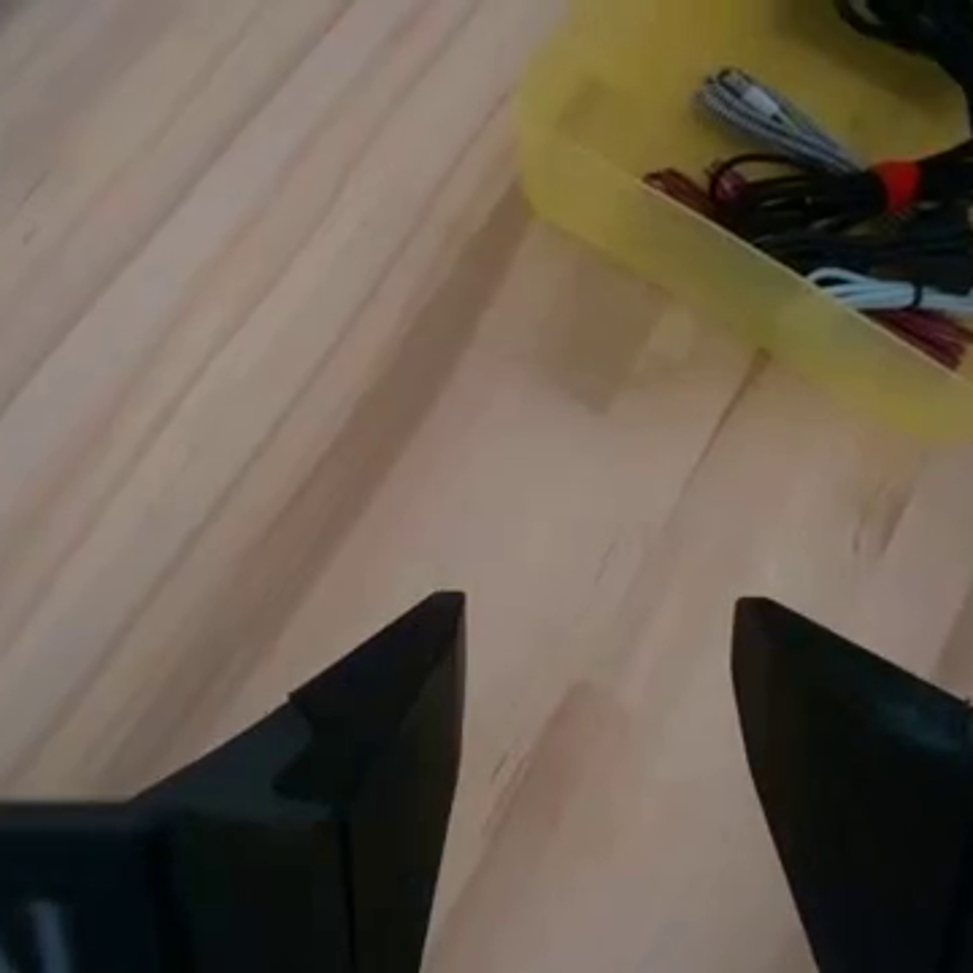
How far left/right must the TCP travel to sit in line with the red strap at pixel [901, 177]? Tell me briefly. Looks like 159 millimetres to the right.
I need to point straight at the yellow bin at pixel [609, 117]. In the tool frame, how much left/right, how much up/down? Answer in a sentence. Move the gripper 26 millimetres to the right and 83 millimetres up.
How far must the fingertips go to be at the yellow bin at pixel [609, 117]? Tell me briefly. About 379 millimetres straight-line.
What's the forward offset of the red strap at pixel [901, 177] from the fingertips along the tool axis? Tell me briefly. Around 332 millimetres to go.
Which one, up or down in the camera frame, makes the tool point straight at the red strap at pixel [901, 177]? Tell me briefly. Up, in its own frame.
